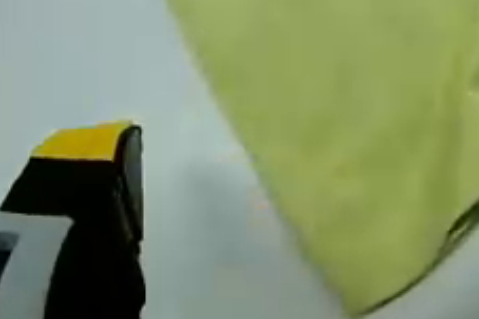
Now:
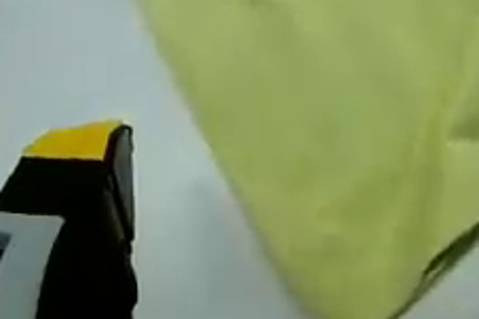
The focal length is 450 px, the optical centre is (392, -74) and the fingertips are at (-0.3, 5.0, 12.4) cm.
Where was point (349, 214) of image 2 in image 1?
[367, 170]
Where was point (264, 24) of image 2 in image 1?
out of view
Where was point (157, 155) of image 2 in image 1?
[166, 118]
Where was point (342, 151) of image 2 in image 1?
[359, 101]
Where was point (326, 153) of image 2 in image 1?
[341, 105]
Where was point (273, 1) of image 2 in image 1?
out of view
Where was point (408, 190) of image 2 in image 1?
[430, 142]
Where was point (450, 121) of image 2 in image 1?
[472, 68]
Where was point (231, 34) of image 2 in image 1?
out of view
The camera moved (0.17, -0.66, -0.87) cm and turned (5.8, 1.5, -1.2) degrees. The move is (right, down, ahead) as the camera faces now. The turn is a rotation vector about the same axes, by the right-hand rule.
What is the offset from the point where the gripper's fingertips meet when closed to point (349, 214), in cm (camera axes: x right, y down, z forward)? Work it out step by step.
Same point in image 1: (367, 170)
Lens distortion: too large to triangulate
Depth ≈ 13.1 cm
Right of the camera ≈ -1.5 cm
Down from the camera ≈ 9.9 cm
Offset = (right, down, depth) − fingertips = (-1.5, 9.9, 13.1) − (-0.3, 5.0, 12.4) = (-1.2, 4.9, 0.7) cm
Between the fingers? no
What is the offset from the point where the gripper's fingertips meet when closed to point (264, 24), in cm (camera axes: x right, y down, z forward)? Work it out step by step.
Same point in image 1: out of view, so can't triangulate
Depth ≈ 17.9 cm
Right of the camera ≈ -5.3 cm
Down from the camera ≈ 4.1 cm
Offset = (right, down, depth) − fingertips = (-5.3, 4.1, 17.9) − (-0.3, 5.0, 12.4) = (-5.0, -0.9, 5.5) cm
Between the fingers? no
